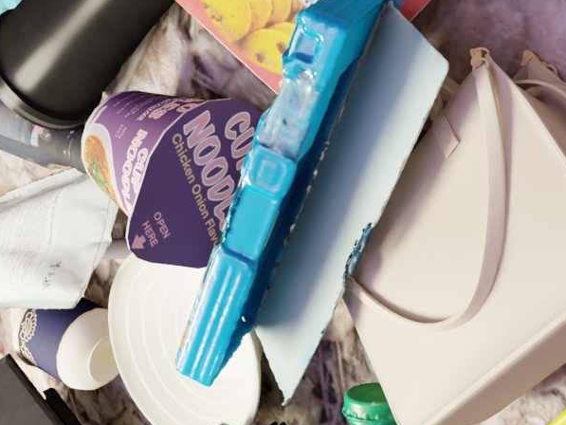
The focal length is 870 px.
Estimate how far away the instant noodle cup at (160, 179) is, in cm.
64.9
